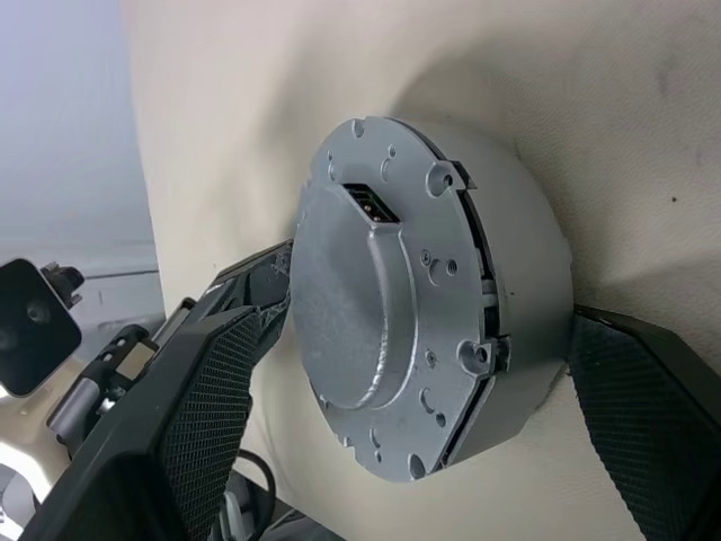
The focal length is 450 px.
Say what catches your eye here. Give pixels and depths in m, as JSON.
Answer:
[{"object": "lid", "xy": [372, 327], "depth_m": 0.096}, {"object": "round motor housing", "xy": [524, 272], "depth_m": 0.083}]

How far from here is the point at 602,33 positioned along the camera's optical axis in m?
0.09

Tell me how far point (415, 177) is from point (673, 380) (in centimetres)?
5.4

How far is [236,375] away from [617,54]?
0.10 meters

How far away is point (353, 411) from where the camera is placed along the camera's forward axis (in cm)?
12.0

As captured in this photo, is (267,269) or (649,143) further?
(267,269)

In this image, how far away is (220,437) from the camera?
0.07 m

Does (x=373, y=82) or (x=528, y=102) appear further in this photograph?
(x=373, y=82)

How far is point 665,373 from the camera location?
0.07 meters

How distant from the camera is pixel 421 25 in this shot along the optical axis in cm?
12.8

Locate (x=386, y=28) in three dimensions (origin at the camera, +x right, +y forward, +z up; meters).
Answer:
(0.009, 0.141, 0.079)

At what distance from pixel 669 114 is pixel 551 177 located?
0.084 feet

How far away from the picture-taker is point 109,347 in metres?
0.17

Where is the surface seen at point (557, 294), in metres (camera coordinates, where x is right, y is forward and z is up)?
(0.040, 0.090, -0.004)

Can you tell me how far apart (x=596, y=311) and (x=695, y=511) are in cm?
3.7

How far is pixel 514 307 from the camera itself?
0.08 meters

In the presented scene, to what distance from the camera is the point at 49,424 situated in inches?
5.89
